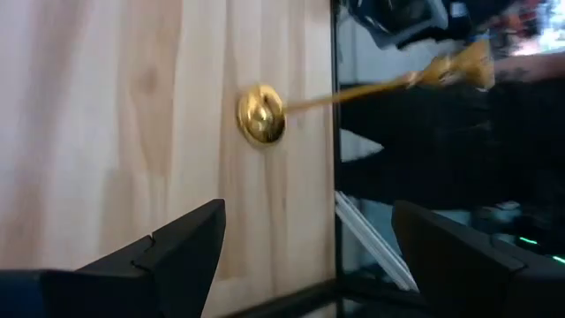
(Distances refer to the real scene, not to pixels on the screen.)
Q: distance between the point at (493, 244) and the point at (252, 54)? Roughly 259 millimetres.
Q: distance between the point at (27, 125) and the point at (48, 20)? Roughly 62 millimetres.
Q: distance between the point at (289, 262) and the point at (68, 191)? Roughly 225 millimetres.
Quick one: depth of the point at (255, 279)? Roughly 283 millimetres.
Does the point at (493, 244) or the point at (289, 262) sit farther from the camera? The point at (289, 262).
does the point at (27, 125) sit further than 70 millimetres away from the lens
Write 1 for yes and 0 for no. 1
